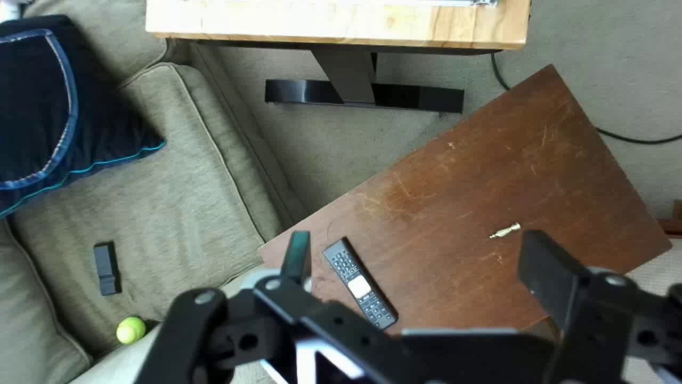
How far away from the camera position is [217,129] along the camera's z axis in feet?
3.150

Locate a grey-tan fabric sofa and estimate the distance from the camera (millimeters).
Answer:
(159, 197), 941 millimeters

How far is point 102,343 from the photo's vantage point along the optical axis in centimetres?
97.1

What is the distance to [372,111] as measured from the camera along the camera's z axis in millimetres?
1290

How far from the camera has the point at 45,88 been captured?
0.793 metres

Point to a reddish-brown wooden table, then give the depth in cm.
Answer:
[453, 187], 73.5 cm

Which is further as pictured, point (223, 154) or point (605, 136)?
point (605, 136)

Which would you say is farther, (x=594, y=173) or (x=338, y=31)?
(x=594, y=173)

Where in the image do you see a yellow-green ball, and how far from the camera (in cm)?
(130,330), 93.1 cm

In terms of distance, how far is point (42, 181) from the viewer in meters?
0.781

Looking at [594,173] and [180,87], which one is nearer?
[594,173]

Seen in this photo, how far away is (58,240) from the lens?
96.6cm

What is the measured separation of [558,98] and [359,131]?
2.252 feet

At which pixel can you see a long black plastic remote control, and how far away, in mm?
[359,288], 745 mm

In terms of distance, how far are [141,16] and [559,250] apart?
1.062 m

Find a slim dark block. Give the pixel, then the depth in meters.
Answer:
[106, 268], 0.950 meters

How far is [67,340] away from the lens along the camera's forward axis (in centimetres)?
90.9

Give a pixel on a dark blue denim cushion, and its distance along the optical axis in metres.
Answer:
(32, 117), 0.772 metres

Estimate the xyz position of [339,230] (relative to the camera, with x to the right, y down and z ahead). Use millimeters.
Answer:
(-9, 70, 770)

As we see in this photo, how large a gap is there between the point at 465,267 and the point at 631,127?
0.852 m

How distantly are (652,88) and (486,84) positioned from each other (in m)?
0.484

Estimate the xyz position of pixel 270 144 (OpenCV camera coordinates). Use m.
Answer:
(-0.252, -0.174, 1.342)

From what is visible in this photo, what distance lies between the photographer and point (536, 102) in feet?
2.323
